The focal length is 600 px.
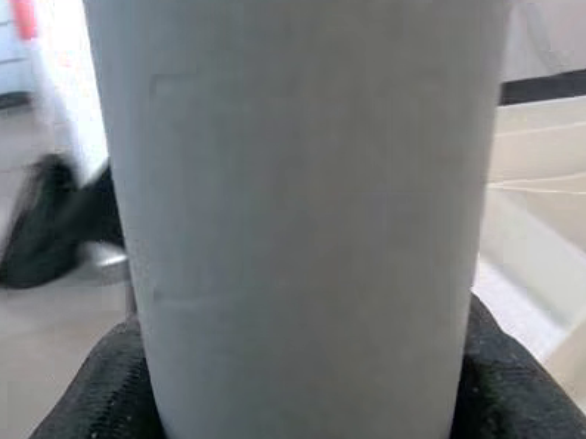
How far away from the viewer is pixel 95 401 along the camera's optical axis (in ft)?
0.21

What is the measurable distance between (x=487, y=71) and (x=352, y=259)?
0.83 inches

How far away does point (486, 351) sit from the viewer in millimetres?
72

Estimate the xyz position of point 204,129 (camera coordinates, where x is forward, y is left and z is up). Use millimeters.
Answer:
(52, 8, 8)

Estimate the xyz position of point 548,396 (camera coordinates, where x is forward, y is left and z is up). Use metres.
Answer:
(0.065, -0.027, -0.019)

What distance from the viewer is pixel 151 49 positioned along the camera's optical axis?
2.05 inches

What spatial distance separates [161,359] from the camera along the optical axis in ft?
0.20

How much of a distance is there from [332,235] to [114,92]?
0.080 ft

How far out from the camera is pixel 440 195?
55 millimetres

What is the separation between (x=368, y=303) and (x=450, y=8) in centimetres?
2.6

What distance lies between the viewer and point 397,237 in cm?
5.4

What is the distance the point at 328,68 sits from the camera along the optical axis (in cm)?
5.0

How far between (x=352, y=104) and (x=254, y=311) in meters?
0.02

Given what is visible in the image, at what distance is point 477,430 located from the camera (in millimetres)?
65

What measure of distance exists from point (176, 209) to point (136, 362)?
0.03m

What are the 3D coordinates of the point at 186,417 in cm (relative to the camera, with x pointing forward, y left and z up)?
(6.0, 1.1, -2.1)

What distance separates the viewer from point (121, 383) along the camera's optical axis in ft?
0.22
